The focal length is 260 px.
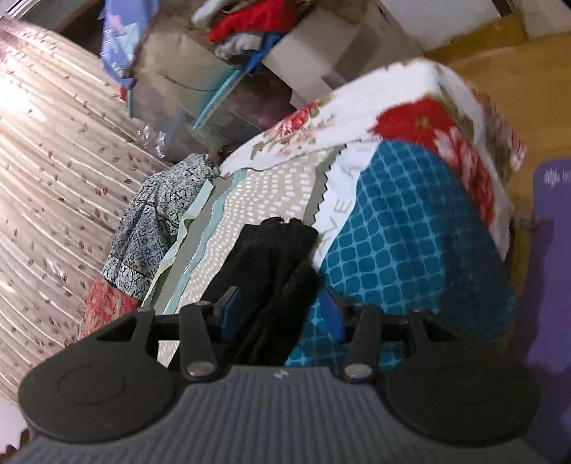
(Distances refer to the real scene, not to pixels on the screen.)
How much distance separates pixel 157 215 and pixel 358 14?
0.798 meters

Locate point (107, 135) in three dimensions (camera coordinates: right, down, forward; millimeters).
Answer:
(-955, -514, 1183)

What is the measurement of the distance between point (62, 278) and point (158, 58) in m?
1.299

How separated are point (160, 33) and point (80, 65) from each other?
1.202m

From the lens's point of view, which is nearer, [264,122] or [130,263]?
[264,122]

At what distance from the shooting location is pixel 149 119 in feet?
3.715

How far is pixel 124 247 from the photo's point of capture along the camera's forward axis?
802mm

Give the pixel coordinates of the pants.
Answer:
(271,256)

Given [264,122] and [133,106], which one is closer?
[264,122]

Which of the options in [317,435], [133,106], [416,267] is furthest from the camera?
[133,106]

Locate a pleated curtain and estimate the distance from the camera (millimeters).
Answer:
[54, 178], 1049 millimeters

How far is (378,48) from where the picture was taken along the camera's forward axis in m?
0.444

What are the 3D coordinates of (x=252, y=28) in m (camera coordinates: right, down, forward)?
(-0.052, -0.370, 0.387)

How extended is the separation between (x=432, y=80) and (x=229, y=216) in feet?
1.237

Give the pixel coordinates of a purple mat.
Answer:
(549, 250)

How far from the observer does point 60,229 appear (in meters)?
1.099

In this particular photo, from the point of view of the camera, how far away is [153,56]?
1.719 feet

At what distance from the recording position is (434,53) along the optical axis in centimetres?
104.5

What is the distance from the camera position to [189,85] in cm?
58.3

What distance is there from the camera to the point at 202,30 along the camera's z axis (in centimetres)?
43.5
